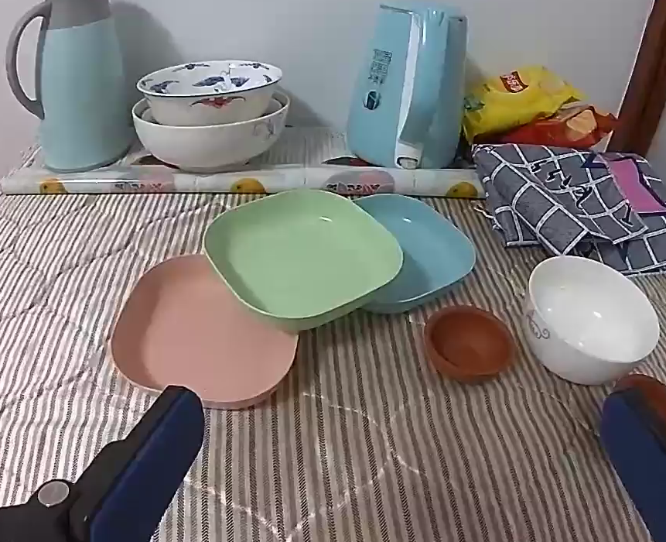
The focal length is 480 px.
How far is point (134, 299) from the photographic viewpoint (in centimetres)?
36.8

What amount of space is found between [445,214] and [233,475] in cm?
36.7

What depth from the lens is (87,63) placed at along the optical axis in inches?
18.71

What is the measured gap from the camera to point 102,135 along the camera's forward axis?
53.5 centimetres

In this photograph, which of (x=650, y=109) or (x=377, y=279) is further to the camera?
(x=650, y=109)

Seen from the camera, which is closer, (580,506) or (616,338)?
(580,506)

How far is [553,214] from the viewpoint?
0.434 metres

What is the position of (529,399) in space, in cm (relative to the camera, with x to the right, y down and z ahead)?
(15.3, 10.4, 34.4)

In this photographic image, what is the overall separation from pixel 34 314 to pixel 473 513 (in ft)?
1.297

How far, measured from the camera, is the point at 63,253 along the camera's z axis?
437 mm

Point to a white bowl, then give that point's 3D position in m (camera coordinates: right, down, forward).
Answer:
(590,317), at (0.230, 0.044, 0.382)

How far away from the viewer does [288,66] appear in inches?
24.75

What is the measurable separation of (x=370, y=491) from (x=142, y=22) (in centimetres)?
62.8

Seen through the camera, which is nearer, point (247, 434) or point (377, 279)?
point (247, 434)

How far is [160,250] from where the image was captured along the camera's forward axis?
451 millimetres

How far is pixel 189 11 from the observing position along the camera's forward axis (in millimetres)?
561

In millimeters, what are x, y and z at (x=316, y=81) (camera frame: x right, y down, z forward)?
(-29, -270, 648)

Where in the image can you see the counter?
(335, 530)

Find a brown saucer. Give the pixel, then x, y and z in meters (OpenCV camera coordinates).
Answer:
(468,342), at (0.110, 0.060, 0.377)

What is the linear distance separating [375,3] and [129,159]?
39.1 centimetres
